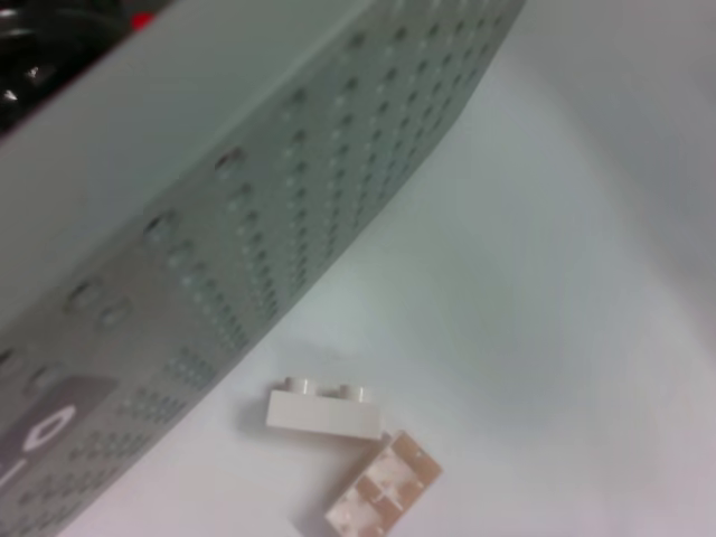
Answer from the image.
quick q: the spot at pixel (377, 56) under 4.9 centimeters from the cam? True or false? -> false
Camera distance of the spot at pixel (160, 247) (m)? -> It's roughly 0.079 meters from the lens.
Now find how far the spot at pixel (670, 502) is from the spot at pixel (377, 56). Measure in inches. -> ~6.7 inches
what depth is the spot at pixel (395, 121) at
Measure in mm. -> Somewhere near 132 millimeters.
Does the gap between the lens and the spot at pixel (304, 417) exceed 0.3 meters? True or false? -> false
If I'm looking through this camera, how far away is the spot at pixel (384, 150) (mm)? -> The camera is 143 millimeters from the spot at pixel (384, 150).
